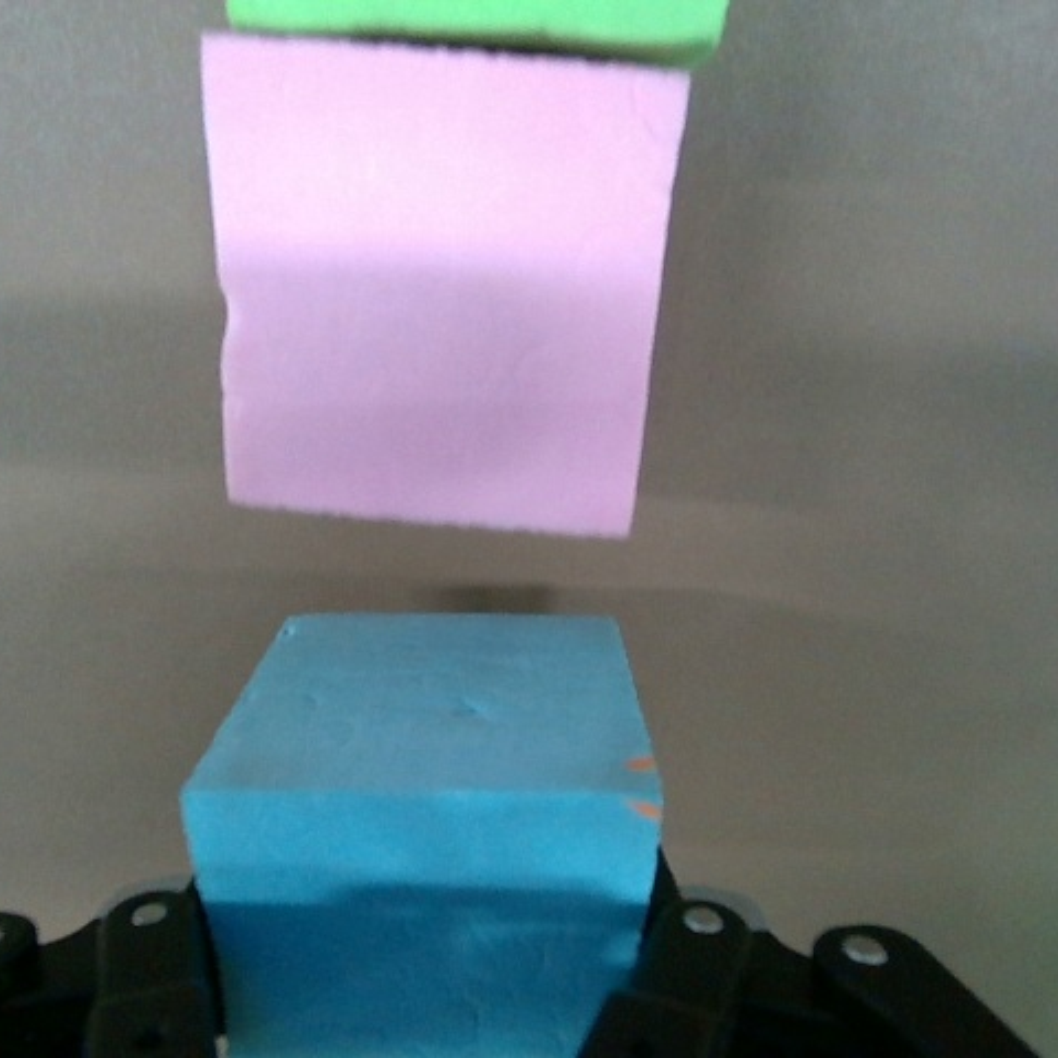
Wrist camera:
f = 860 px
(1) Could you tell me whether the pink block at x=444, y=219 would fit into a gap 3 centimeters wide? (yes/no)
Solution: No.
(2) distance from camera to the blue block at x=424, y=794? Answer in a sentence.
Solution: The camera is separated from the blue block at x=424, y=794 by 10.2 centimeters.
